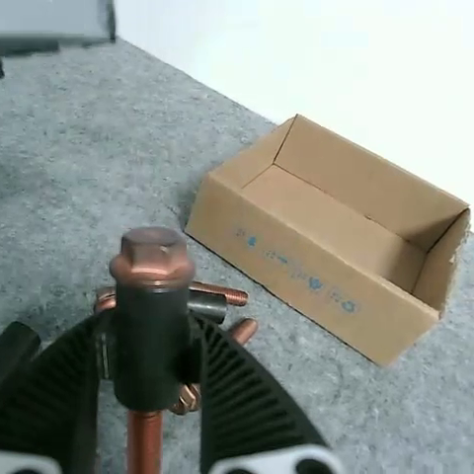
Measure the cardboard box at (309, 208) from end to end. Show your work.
Physical span ≈ 15.4 cm
Endpoints: (233, 158), (446, 300)
Apparent span = √((446 - 233)² + (300 - 158)²) = 256 px
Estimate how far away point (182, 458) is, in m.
0.20
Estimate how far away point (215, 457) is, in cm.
7.8
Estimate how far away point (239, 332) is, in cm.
24.7
